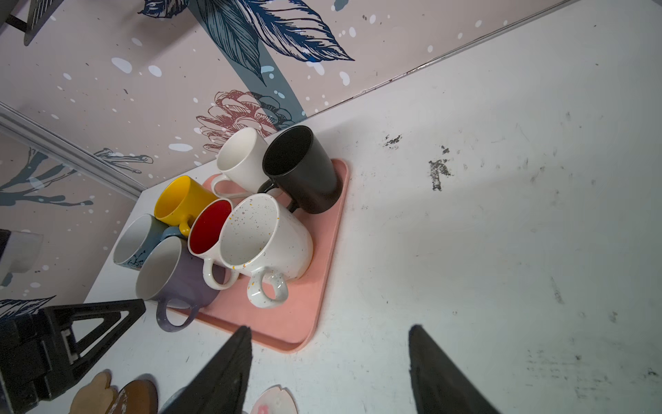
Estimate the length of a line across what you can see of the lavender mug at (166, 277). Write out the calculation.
True span ≈ 11.2 cm
Opposite edges: (148, 257), (198, 312)
Span in the image = sqrt((198 - 148)^2 + (312 - 257)^2) = 74 px
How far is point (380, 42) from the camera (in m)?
0.427
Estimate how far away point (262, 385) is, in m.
0.275
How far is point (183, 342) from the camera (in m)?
0.361
